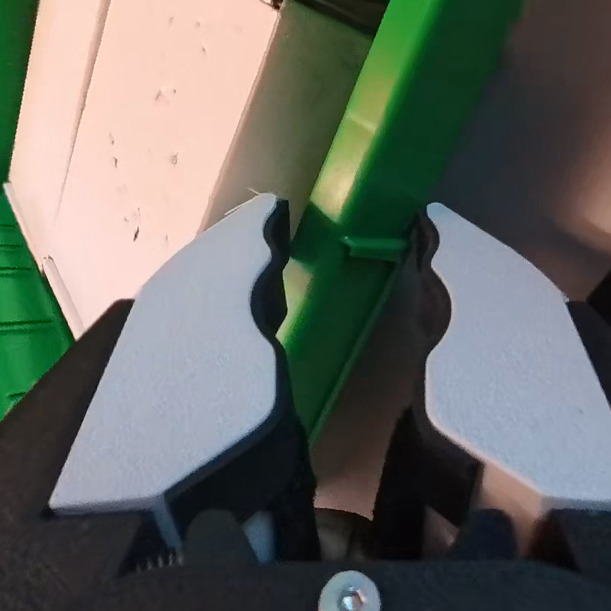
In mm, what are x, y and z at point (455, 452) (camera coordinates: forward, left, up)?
(69, -20, -19)

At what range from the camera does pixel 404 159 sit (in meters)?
0.111

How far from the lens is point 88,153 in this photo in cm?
21.3

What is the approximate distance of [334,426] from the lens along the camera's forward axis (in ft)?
0.637

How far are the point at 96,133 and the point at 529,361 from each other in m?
0.189

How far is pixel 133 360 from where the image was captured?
0.281 ft

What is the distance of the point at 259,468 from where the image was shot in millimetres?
74

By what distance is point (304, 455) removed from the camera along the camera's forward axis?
15.7cm

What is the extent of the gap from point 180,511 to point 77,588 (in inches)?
0.48

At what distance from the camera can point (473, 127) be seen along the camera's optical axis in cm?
14.2

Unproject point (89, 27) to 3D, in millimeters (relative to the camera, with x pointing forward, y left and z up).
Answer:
(209, 86, 113)

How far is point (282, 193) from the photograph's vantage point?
5.88 inches

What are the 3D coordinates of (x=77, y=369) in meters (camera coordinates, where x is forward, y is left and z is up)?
(0.085, 0.034, -0.009)

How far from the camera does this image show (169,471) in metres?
0.070
